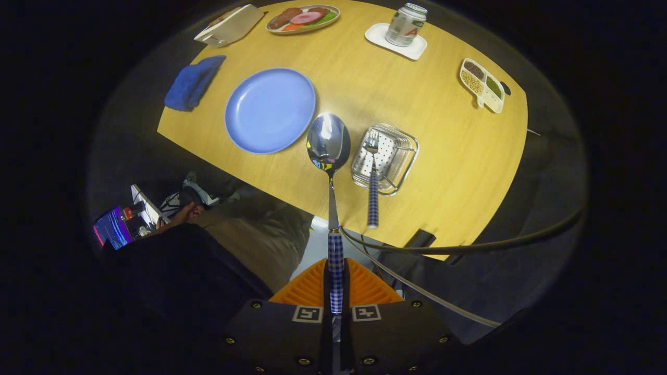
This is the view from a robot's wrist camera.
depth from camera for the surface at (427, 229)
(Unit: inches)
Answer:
14.2
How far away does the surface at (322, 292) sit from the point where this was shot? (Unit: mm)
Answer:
87
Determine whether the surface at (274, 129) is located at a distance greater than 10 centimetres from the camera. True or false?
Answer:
true
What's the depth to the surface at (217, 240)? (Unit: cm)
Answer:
27.4
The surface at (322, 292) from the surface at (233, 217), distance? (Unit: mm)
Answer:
402
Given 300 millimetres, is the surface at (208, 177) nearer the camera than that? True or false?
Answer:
false
